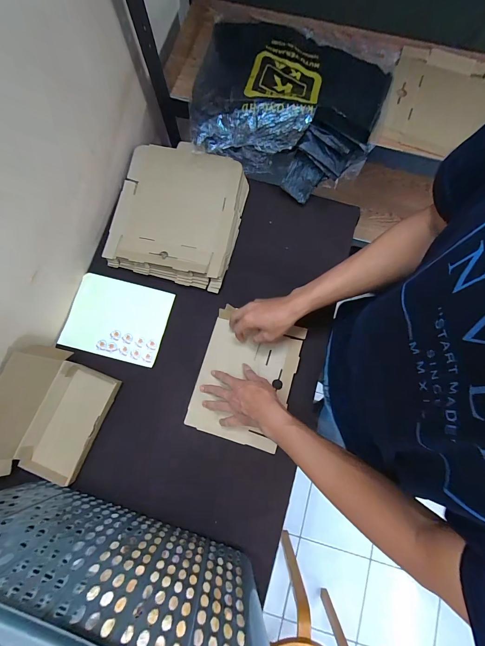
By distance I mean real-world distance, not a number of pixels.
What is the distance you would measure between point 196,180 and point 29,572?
69.3cm

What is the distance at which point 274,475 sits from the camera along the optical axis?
54.0 centimetres

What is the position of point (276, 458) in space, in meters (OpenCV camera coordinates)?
(0.065, 0.263, 0.545)

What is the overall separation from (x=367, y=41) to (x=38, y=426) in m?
1.103

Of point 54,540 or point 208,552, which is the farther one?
point 208,552

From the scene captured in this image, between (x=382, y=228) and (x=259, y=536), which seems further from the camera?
(x=382, y=228)

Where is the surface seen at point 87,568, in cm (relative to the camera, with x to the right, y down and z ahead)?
(-17.8, 28.2, 32.4)

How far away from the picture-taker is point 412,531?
290mm

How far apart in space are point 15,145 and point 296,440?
87.8 centimetres

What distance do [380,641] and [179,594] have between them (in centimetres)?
143.9

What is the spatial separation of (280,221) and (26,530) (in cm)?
68.4

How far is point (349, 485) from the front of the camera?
0.343 metres

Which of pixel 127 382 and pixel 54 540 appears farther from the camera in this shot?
pixel 127 382

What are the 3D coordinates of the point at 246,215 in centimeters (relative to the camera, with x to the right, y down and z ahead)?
(0.9, -24.7, 64.7)

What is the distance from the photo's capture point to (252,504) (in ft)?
1.742

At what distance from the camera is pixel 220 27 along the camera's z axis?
2.012 ft

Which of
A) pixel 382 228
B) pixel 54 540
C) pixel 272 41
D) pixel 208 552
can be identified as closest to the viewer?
pixel 54 540

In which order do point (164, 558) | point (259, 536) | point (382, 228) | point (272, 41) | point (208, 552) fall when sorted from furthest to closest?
point (382, 228) → point (272, 41) → point (259, 536) → point (208, 552) → point (164, 558)

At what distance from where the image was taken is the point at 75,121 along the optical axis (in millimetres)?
675

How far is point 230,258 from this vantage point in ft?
2.037

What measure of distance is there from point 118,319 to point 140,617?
18.72 inches

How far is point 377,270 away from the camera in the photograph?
407 mm

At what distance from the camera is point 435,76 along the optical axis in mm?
636
